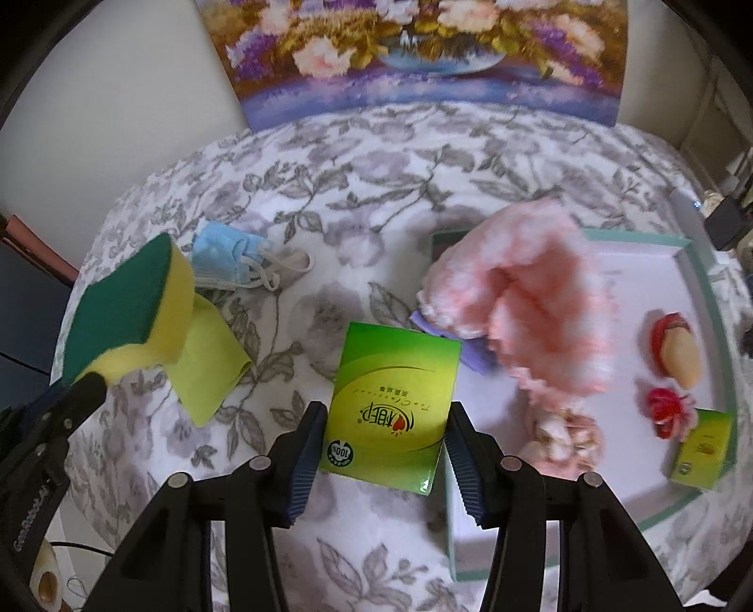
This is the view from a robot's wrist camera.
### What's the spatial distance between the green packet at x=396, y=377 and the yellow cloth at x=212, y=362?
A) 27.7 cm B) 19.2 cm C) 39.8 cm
B) 19.2 cm

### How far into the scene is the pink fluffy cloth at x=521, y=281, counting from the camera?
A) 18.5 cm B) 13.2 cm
B) 13.2 cm

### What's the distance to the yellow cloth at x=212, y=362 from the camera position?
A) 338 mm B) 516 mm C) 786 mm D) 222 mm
D) 222 mm

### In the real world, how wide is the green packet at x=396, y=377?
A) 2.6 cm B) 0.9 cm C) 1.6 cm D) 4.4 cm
D) 4.4 cm

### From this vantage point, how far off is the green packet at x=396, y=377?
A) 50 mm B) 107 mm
B) 107 mm

